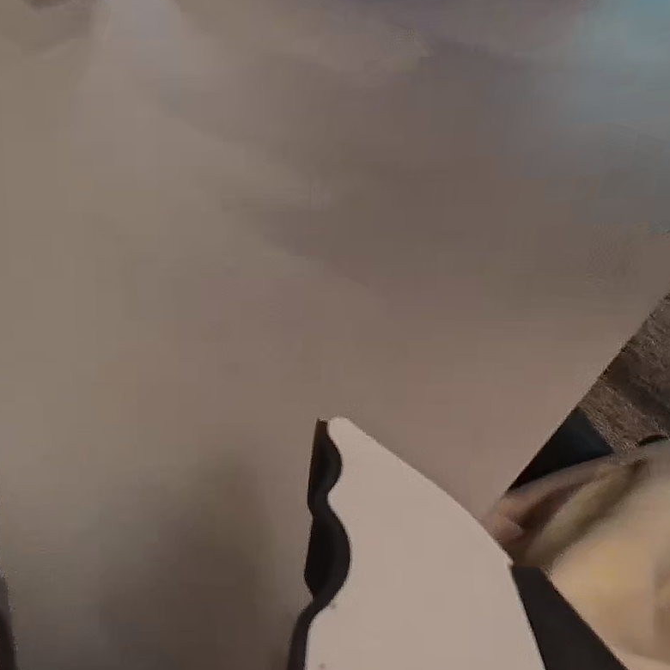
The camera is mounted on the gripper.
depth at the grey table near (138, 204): 24 centimeters
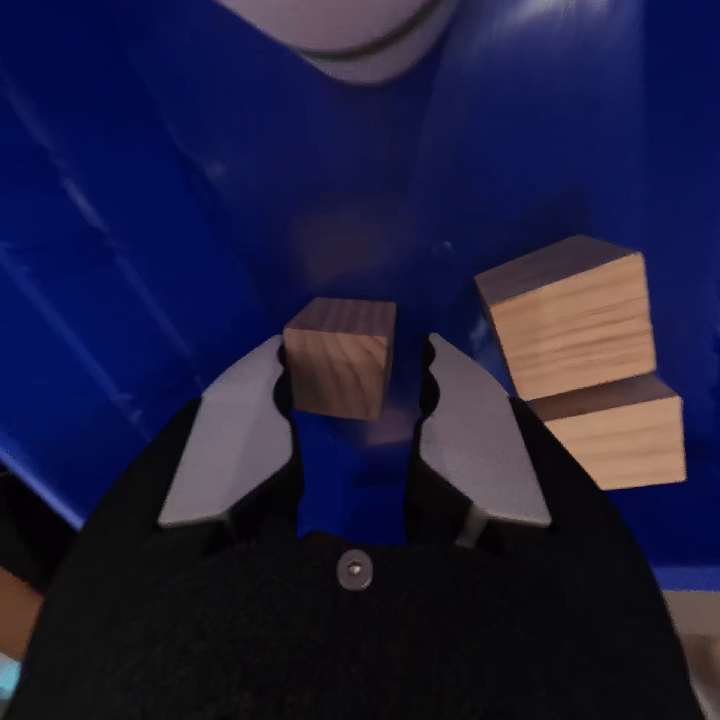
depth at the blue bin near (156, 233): 11 centimeters
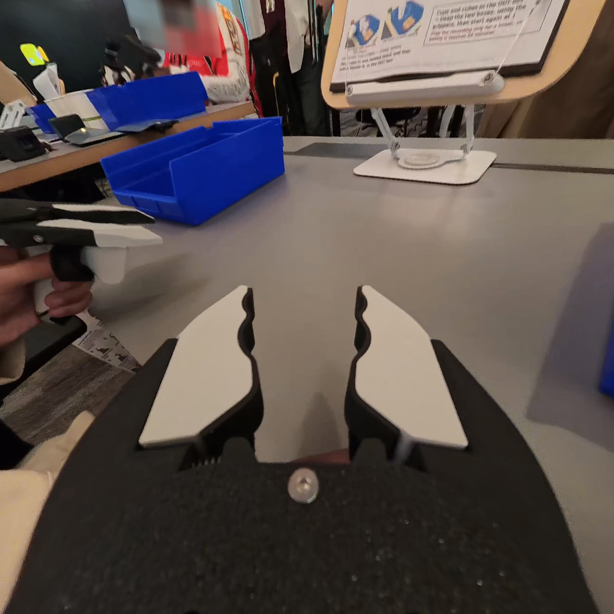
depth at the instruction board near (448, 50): 33 centimeters
